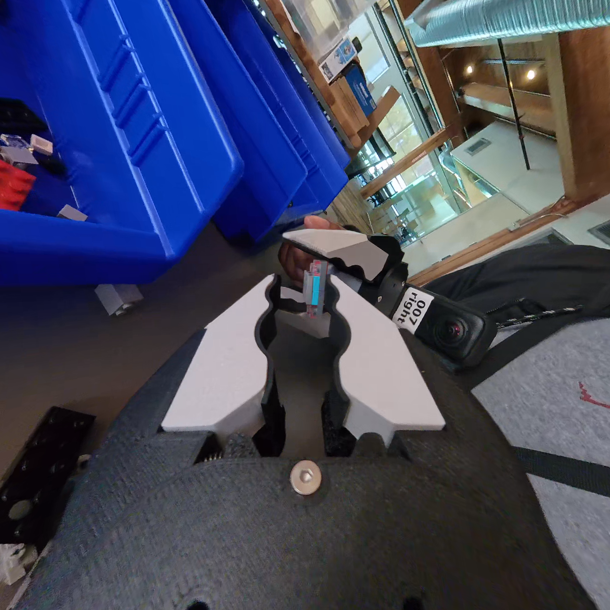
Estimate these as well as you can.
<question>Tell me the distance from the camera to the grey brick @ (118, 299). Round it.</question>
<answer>13 cm.</answer>
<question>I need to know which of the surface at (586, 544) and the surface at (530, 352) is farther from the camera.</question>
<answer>Probably the surface at (530, 352).</answer>
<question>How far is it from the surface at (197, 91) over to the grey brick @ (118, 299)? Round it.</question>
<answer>Approximately 10 cm.</answer>
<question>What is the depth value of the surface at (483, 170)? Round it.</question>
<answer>Approximately 460 cm.</answer>
